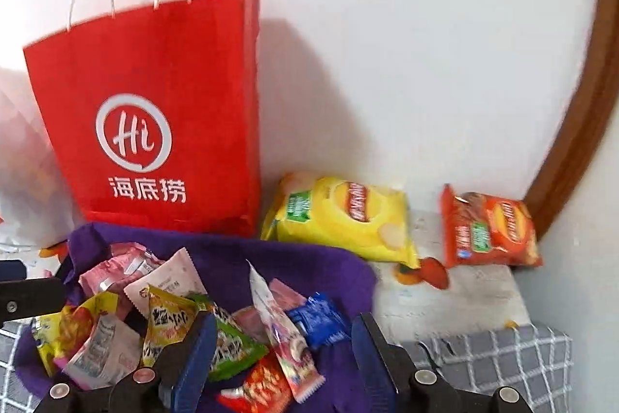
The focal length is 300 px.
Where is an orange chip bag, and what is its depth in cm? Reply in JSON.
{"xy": [485, 230], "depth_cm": 34.7}
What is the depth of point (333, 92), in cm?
31.5
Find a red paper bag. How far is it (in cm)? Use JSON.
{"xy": [148, 96], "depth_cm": 21.1}
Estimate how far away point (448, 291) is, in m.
0.33
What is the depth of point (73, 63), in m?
0.18
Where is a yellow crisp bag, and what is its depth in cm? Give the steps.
Pixel: (358, 219)
Edge pixels: (274, 203), (407, 229)
Size in pixels = √((407 − 274)² + (229 − 203)²) = 136 px
Actual size ≈ 16.6 cm
Depth = focal length × actual size ÷ size in pixels = 300 × 16.6 ÷ 136 = 36.6 cm
